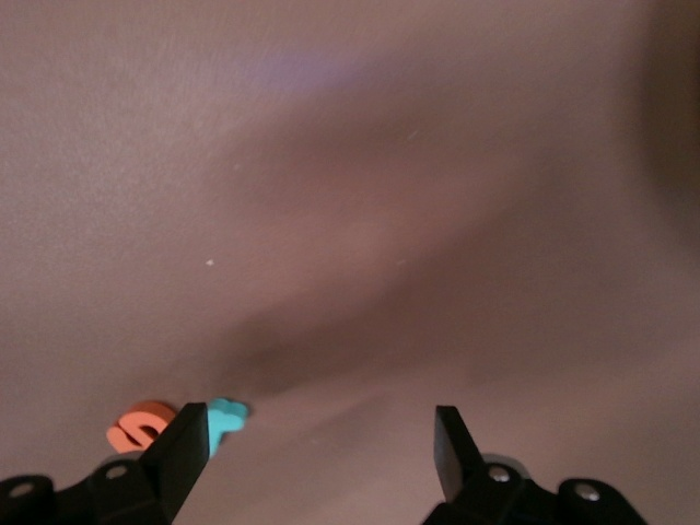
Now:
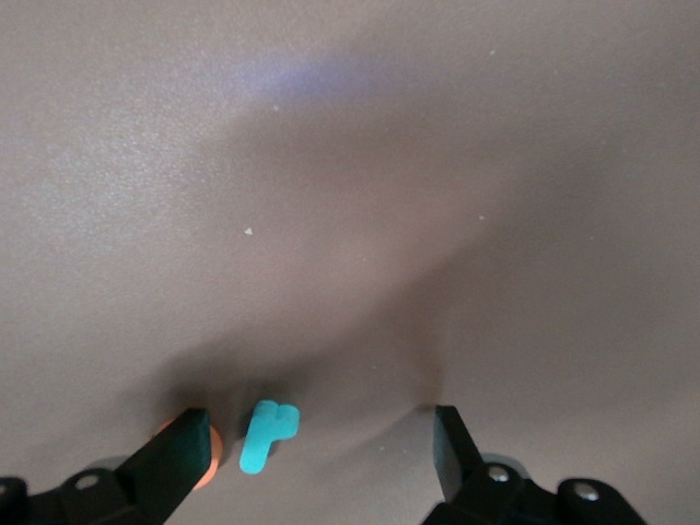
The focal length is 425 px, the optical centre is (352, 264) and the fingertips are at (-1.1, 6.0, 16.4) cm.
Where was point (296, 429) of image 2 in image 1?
[244, 422]
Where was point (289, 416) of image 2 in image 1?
[237, 412]
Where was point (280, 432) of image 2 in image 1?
[230, 425]
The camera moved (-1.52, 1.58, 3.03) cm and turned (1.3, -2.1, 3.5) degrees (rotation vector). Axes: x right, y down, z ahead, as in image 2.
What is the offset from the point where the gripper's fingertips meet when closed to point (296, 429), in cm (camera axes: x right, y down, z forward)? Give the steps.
Same point in image 1: (244, 422)
Lens distortion: small
With the camera's turn undone = (244, 422) rotated by (-1.3, 2.1, -3.5) degrees = (270, 438)
Shift in x = 270 − 296 = -26 px
Pixels from centre = 270 − 352 = -82 px
Depth = (focal length × move right − pixels from centre × move ahead) ÷ shift = (425 × (-1.52) − (-82) × 3.03) ÷ (-26) = (-646 − (-248.46)) ÷ (-26) = -397.54 ÷ (-26) = 15.3 cm
Right of the camera = (x − centre x) × depth ÷ focal length = (296 − 352) × 15.3 ÷ 425 = -2.0 cm
Down from the camera = (y − centre y) × depth ÷ focal length = (429 − 264) × 15.3 ÷ 425 = 5.9 cm
Offset = (right, down, depth) − fingertips = (-2.0, 5.9, 15.3) − (-1.1, 6.0, 16.4) = (-0.9, -0.1, -1.1) cm
Between the fingers? yes
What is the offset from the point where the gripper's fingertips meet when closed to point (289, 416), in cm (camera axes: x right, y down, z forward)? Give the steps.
Same point in image 1: (237, 412)
Lens distortion: small
With the camera's turn undone = (237, 412) rotated by (-1.3, 2.1, -3.5) degrees = (262, 428)
Shift in x = 262 − 289 = -27 px
Pixels from centre = 262 − 352 = -90 px
Depth = (focal length × move right − pixels from centre × move ahead) ÷ shift = (425 × (-1.52) − (-90) × 3.03) ÷ (-27) = (-646 − (-272.7)) ÷ (-27) = -373.3 ÷ (-27) = 13.8 cm
Right of the camera = (x − centre x) × depth ÷ focal length = (289 − 352) × 13.8 ÷ 425 = -2.0 cm
Down from the camera = (y − centre y) × depth ÷ focal length = (416 − 264) × 13.8 ÷ 425 = 4.9 cm
Offset = (right, down, depth) − fingertips = (-2.0, 4.9, 13.8) − (-1.1, 6.0, 16.4) = (-0.9, -1.1, -2.6) cm
Between the fingers? maybe
